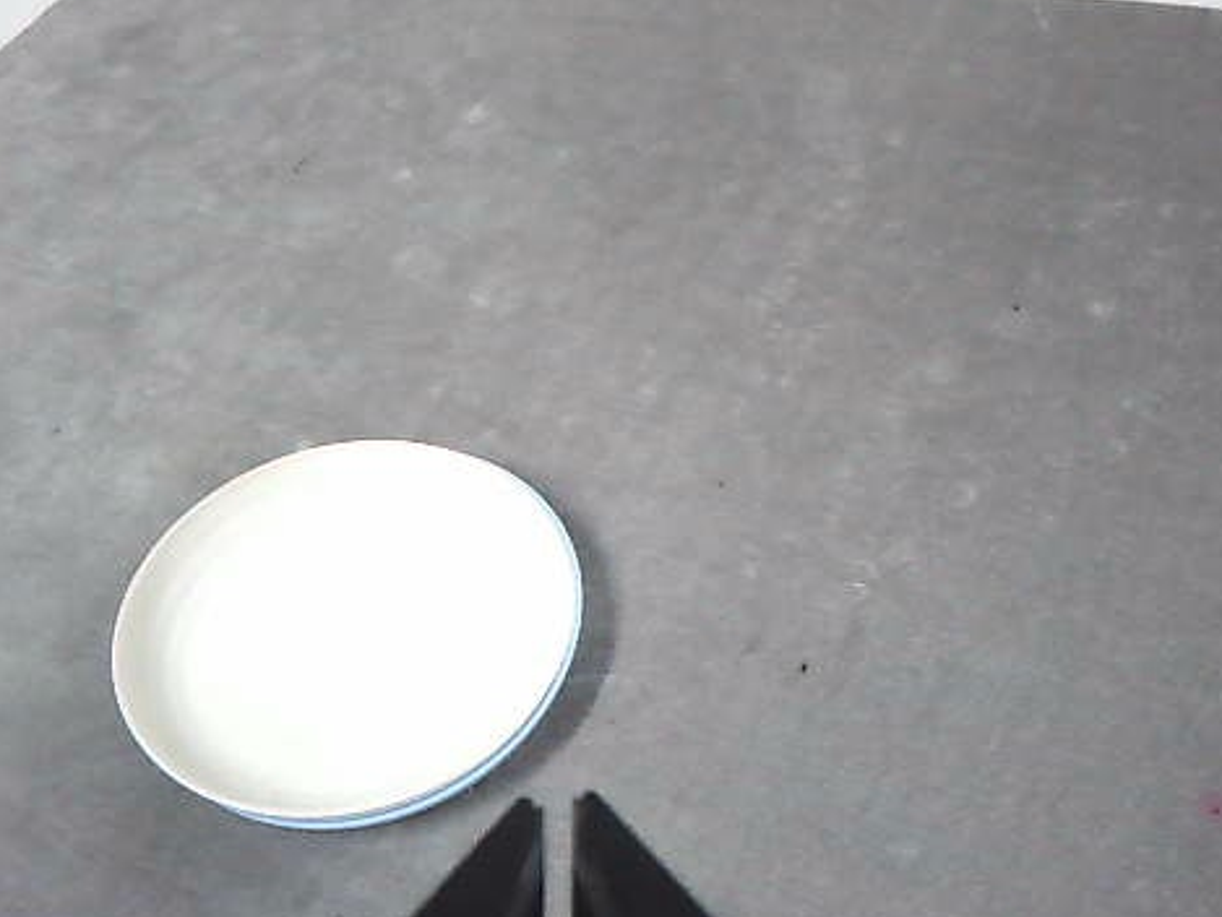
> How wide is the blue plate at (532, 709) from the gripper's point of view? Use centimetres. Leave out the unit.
21.6
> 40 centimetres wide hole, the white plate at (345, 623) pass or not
Yes
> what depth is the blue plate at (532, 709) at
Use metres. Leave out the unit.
0.487
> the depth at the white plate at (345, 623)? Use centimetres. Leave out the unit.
53.8
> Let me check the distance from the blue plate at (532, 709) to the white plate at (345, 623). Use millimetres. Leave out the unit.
106
